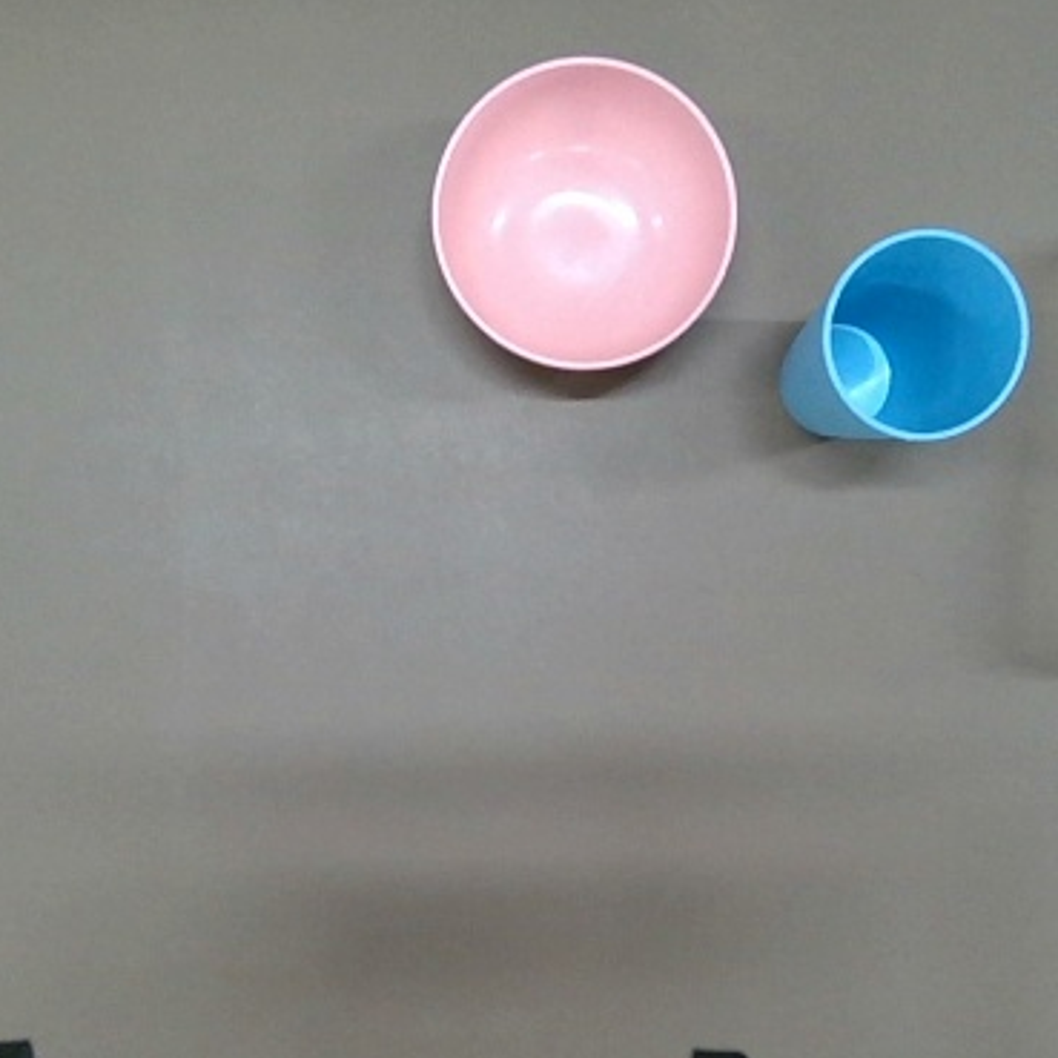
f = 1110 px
Query: Rotate the picture 90 degrees clockwise: which edge, bottom or top, is the blue cup now closer to?
Result: bottom
Query: What sign is the blue cup's horizontal offset from centre if leftward counts as positive, negative or positive?
Result: negative
